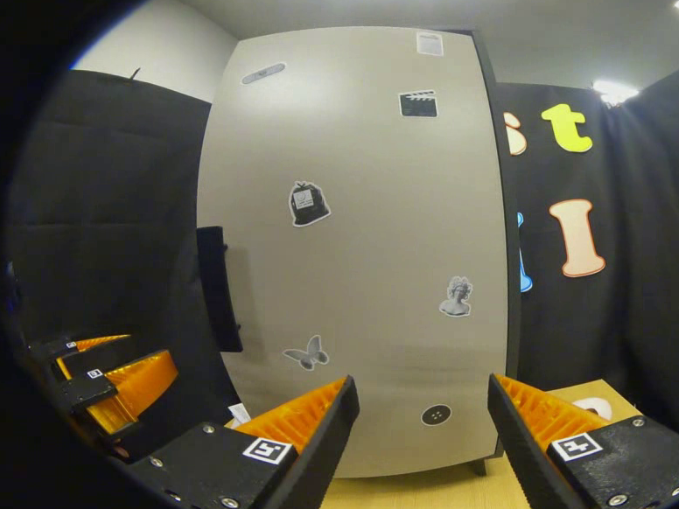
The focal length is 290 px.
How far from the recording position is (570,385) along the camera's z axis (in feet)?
1.93

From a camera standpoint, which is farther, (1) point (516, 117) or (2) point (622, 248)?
(1) point (516, 117)

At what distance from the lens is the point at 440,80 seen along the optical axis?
255mm

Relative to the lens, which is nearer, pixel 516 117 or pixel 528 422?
pixel 528 422

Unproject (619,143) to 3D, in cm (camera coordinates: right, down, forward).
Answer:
(100.0, -50.4, 56.2)

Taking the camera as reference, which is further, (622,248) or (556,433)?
(622,248)

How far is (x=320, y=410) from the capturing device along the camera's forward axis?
0.377 feet

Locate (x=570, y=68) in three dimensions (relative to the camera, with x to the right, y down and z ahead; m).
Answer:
(0.992, -1.063, 0.690)

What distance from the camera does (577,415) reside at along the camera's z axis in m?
0.06

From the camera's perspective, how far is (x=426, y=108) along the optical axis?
0.26 m

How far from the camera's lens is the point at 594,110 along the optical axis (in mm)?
628

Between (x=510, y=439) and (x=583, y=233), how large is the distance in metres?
0.91

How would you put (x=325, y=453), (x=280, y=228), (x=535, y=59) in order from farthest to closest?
1. (x=535, y=59)
2. (x=280, y=228)
3. (x=325, y=453)

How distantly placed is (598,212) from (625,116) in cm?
52.2

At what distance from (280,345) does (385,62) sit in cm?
36.6

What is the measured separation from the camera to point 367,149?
10.07 inches

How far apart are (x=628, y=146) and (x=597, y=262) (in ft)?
1.81

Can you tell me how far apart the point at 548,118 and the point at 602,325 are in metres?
0.92

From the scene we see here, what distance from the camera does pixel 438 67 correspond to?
9.99 inches

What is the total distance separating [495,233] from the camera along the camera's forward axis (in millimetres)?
268

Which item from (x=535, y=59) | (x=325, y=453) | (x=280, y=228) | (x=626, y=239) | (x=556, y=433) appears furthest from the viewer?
(x=535, y=59)

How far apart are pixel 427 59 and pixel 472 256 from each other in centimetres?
28.4

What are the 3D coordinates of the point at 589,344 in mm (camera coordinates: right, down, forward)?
(773, 347, 582)
